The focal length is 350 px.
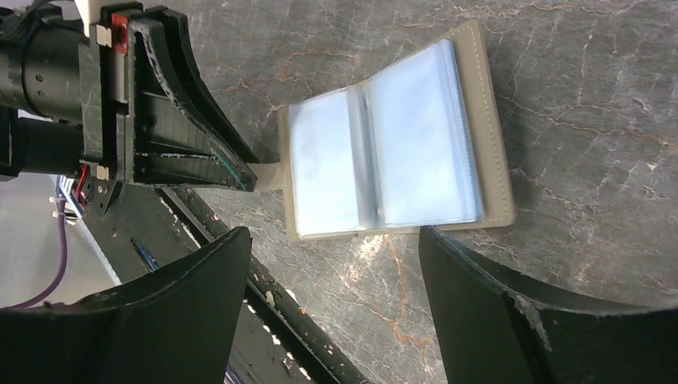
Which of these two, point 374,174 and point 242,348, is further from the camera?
point 242,348

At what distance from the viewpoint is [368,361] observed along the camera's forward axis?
227 mm

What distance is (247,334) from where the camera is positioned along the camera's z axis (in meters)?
0.283

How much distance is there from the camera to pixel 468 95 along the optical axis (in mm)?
172

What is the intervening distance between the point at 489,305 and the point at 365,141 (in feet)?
0.507

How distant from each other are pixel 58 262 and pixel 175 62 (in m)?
0.411

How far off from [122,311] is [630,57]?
221 millimetres

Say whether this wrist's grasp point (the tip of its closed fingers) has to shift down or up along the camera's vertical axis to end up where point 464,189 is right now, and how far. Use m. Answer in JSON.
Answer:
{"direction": "up", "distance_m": 0.019}

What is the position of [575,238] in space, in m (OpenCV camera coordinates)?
(0.119, 0.023, 0.171)

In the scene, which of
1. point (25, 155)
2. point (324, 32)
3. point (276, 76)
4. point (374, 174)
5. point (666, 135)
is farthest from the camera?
point (25, 155)

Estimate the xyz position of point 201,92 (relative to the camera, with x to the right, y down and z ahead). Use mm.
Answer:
(-94, -70, 239)

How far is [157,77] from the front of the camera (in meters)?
0.193

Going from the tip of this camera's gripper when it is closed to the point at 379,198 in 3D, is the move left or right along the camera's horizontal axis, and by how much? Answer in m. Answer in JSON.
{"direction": "right", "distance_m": 0.027}

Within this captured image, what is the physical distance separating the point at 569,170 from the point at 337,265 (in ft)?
0.489

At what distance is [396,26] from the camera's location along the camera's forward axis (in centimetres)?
22.5

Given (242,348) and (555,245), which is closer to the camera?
(555,245)

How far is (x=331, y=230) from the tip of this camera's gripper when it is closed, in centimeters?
8.4

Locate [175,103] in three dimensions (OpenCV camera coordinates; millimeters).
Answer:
(-96, -53, 203)

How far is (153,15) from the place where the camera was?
0.681ft

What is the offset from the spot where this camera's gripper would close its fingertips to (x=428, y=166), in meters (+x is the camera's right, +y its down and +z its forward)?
(0.050, -0.032, 0.036)

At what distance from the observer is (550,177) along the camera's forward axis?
6.98 inches

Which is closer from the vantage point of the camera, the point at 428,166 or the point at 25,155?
the point at 428,166

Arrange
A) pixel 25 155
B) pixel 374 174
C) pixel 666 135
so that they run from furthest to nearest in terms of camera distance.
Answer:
pixel 25 155
pixel 374 174
pixel 666 135

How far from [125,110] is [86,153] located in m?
0.035

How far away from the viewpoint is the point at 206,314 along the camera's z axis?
0.323 ft

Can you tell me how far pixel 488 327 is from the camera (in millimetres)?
82

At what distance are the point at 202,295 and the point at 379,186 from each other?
0.455ft
